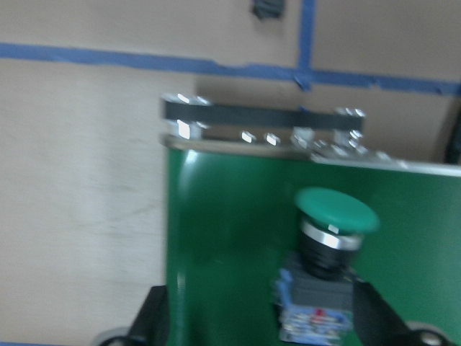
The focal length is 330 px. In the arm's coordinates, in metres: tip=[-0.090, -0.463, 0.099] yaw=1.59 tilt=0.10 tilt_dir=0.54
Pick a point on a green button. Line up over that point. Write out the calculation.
Green button: pixel (328, 207)
Going straight down, the gripper lands at: (251, 263)
Gap right in the image ≈ 0.040 m
Gap up in the image ≈ 0.036 m
Image right, in the arm's axes = (cos(yaw), sin(yaw)) = (cos(1.59), sin(1.59)) = (-0.019, 1.000)
Image up, in the arm's axes = (-sin(yaw), cos(yaw)) = (-1.000, -0.019)
Move = gap right × image right + gap up × image up = 0.040 × (-0.019, 1.000) + 0.036 × (-1.000, -0.019) = (-0.037, 0.039) m
Goal = tip + move = (-0.090, -0.463) + (-0.037, 0.039) = (-0.127, -0.424) m
Distance to move = √((-0.037)² + 0.039²) = 0.054 m
Lined up before the move (within 0.02 m)? 0.054 ≥ 0.02, so no
